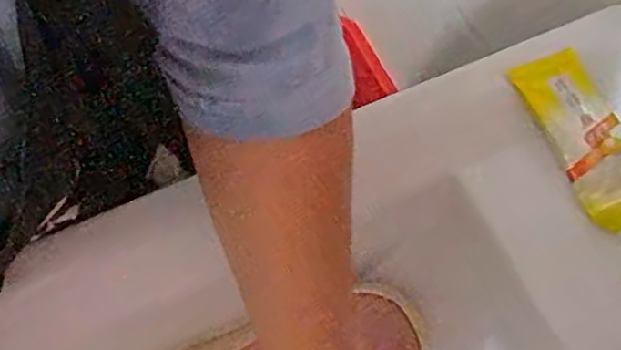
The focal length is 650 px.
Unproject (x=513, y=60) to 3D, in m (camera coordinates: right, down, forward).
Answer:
(0.141, -0.080, 0.460)

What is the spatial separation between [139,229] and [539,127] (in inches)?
11.44

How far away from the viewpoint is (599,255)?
16.65 inches

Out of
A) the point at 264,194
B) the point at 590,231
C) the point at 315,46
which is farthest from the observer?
the point at 590,231

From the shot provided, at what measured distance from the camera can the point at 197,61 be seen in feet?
0.89

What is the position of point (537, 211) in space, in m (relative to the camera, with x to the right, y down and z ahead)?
(0.150, 0.024, 0.441)

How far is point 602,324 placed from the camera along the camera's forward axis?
0.41 meters

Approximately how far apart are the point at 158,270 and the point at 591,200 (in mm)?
302

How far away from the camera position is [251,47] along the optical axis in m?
0.27

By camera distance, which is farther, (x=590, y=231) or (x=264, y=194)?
(x=590, y=231)

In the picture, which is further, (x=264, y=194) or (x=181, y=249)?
(x=181, y=249)

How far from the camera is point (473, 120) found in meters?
0.46

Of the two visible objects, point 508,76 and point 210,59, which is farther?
point 508,76

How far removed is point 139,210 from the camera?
46.3 cm

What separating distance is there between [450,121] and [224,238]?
0.20 meters

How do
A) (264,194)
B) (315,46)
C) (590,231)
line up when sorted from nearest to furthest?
1. (315,46)
2. (264,194)
3. (590,231)

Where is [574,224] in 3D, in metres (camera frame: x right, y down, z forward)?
(0.171, 0.032, 0.435)

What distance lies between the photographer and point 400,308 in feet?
1.60

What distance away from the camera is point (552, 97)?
17.91 inches

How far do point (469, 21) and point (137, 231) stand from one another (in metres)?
0.46

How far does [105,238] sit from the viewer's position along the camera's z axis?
18.20 inches

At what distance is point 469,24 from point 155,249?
460 mm

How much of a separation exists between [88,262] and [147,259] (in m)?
0.04
